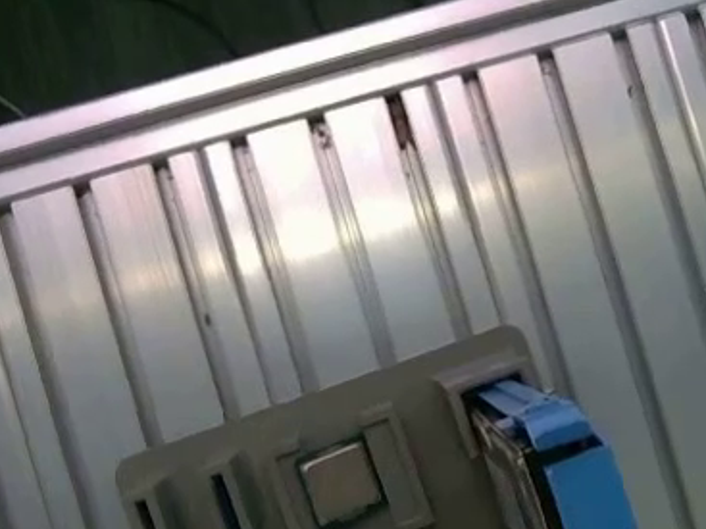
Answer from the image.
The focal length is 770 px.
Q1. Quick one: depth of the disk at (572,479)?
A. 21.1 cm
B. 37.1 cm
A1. A.

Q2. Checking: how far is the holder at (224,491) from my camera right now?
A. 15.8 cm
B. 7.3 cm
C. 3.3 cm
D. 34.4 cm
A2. D.

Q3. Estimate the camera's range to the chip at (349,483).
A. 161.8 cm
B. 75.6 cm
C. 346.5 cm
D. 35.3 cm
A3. D.

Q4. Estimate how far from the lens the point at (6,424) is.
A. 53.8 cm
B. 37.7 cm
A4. B.

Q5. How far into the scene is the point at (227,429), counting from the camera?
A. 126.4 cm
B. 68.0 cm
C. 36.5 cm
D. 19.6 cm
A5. C.

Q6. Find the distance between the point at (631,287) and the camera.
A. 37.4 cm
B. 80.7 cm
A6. A.

